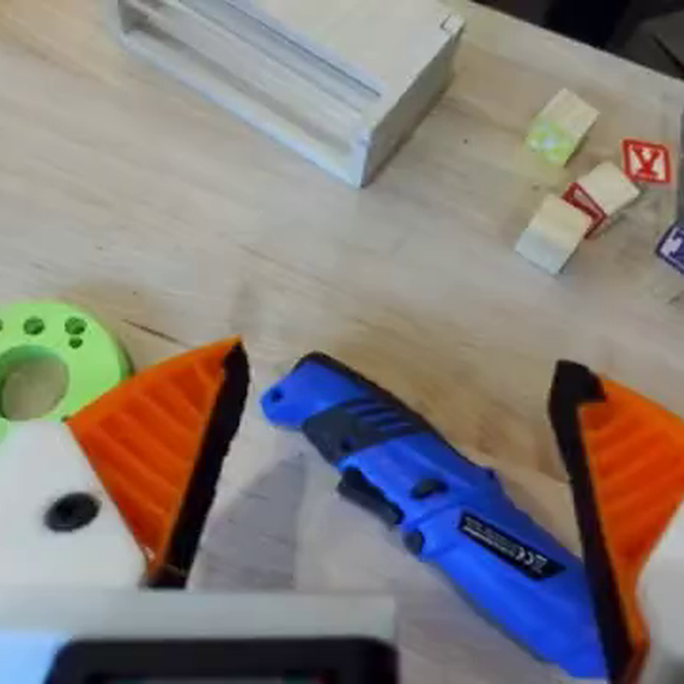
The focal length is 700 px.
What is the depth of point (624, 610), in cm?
14.1
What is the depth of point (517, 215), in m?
0.432
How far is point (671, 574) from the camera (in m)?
0.140
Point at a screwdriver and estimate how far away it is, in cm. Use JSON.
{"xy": [434, 510], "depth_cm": 31.1}
